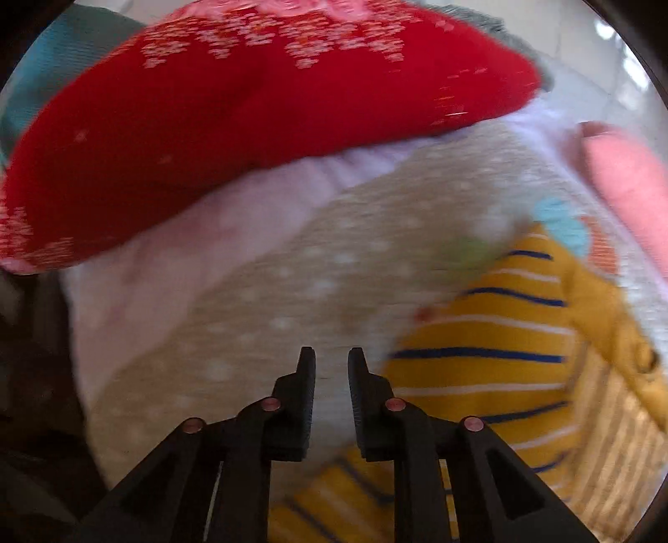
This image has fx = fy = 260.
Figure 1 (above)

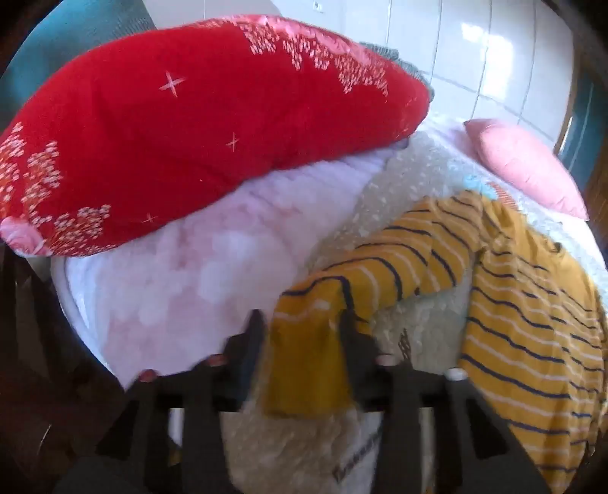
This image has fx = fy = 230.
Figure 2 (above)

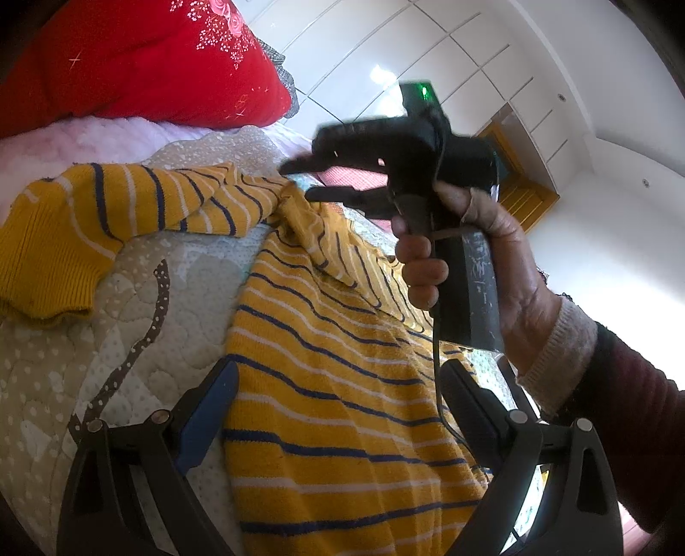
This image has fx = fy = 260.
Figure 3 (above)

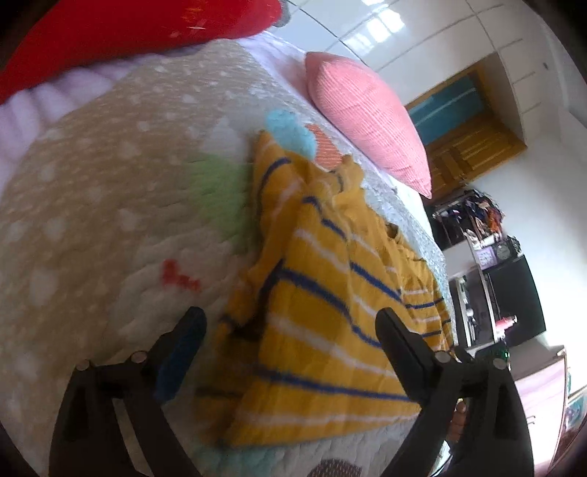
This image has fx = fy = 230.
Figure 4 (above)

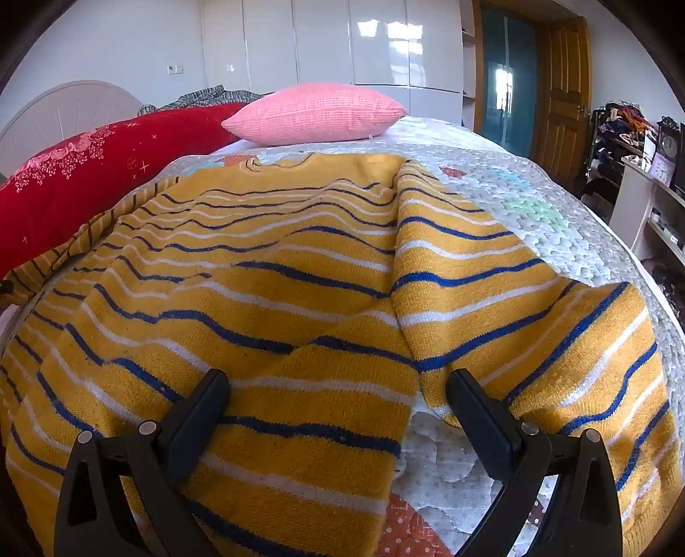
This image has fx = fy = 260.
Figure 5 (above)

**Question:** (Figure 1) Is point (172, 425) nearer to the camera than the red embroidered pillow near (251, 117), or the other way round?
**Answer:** point (172, 425)

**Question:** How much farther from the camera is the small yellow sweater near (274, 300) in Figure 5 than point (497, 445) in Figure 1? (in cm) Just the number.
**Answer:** 7.9

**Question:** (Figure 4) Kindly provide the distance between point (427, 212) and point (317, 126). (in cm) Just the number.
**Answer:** 248.0

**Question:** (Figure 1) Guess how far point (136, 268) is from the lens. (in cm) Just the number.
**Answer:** 23.4

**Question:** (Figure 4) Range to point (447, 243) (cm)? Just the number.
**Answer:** 189.9

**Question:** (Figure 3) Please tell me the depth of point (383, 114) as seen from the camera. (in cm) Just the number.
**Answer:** 185.1

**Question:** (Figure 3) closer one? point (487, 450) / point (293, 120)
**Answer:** point (487, 450)

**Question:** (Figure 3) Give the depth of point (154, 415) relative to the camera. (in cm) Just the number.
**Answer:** 6.3

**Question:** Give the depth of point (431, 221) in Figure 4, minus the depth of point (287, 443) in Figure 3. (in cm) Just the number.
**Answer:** 205.2

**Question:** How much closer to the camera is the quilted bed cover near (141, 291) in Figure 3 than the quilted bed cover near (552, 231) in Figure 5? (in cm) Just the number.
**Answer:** 8.6

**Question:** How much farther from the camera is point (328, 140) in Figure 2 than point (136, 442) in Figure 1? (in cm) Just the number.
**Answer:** 16.2

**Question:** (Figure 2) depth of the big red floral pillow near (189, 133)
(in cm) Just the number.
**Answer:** 17.8

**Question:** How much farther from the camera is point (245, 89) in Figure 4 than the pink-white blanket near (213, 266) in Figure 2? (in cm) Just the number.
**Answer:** 4.1

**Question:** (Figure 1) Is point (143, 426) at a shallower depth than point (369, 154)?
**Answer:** Yes.

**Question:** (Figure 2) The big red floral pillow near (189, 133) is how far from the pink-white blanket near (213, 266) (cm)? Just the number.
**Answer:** 12.7

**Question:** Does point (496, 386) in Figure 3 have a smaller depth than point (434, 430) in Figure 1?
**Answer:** No.

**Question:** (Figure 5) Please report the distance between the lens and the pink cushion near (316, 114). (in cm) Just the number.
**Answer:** 47.4

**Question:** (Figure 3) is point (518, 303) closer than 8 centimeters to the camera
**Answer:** No.

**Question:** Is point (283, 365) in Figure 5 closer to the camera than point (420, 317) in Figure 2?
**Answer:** Yes.

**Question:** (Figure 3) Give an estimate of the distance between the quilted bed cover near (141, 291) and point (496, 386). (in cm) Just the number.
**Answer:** 64.9

